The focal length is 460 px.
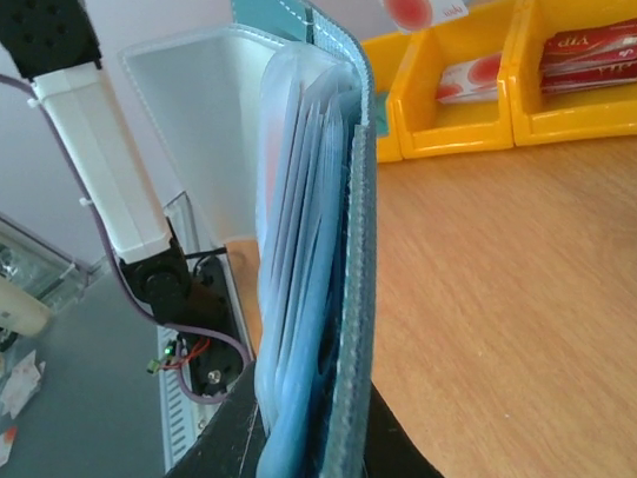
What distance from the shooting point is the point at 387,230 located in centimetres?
51.5

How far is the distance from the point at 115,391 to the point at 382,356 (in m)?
0.38

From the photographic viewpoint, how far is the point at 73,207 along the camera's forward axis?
29.98 inches

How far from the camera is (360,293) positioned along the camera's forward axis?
0.208 feet

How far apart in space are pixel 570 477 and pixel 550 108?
13.55 inches

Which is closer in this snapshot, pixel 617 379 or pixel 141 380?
pixel 617 379

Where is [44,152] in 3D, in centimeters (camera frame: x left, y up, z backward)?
(42.5, 13.4, -69.2)

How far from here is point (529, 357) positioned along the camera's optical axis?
0.36 meters

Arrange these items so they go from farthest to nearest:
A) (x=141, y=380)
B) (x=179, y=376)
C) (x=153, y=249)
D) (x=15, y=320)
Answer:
(x=15, y=320) > (x=141, y=380) > (x=179, y=376) > (x=153, y=249)

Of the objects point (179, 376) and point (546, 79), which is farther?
point (179, 376)

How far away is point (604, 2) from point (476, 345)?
14.90 inches

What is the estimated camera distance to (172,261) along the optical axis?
0.48 meters

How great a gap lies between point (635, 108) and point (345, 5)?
0.46m

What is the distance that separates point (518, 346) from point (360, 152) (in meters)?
0.35

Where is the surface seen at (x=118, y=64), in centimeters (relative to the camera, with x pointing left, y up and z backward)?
(29.1, 25.5, -65.0)

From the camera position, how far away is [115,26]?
0.62m

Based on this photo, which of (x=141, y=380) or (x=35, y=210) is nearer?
(x=141, y=380)

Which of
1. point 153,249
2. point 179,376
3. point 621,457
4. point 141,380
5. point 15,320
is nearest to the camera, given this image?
point 621,457

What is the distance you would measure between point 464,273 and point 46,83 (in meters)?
0.40

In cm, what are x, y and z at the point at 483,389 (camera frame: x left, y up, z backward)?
(-12.9, -11.7, -37.0)

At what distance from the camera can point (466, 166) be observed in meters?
0.50

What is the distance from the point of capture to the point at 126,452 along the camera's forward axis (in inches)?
21.01

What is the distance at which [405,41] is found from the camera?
1.925ft
